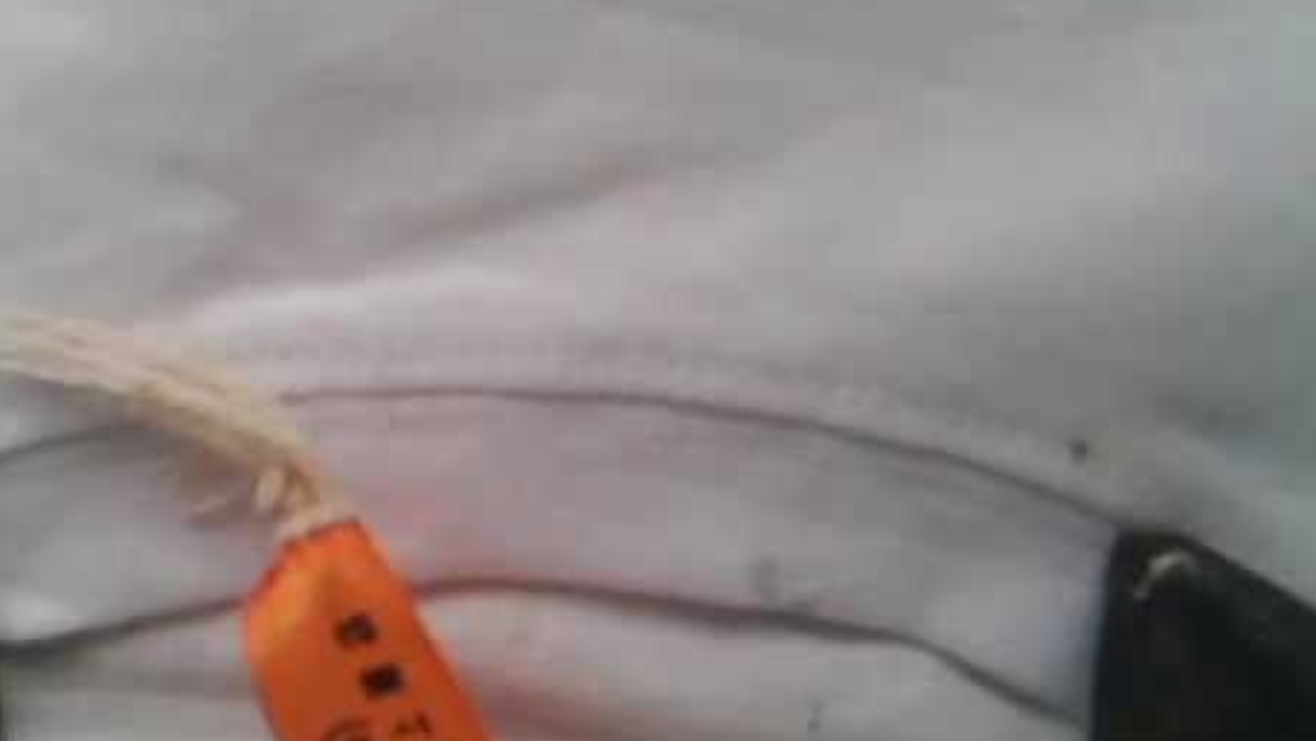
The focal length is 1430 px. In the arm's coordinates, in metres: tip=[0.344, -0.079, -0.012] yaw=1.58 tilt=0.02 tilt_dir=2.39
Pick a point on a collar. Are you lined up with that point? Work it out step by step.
Collar: at (765, 483)
Spot straight below the gripper: (542, 630)
Gap right in the image ≈ 0.018 m
Gap up in the image ≈ 0.014 m
Image right, in the arm's axes = (cos(yaw), sin(yaw)) = (cos(1.58), sin(1.58)) = (-0.009, 1.000)
Image up, in the arm's axes = (-sin(yaw), cos(yaw)) = (-1.000, -0.009)
Move = gap right · image right + gap up · image up = 0.018 · (-0.009, 1.000) + 0.014 · (-1.000, -0.009) = (-0.014, 0.018) m
Target = tip + move = (0.344, -0.079) + (-0.014, 0.018) = (0.330, -0.061) m
Length of the move = √((-0.014)² + 0.018²) = 0.023 m
Lined up (within 0.02 m)? 0.023 ≥ 0.02, so no
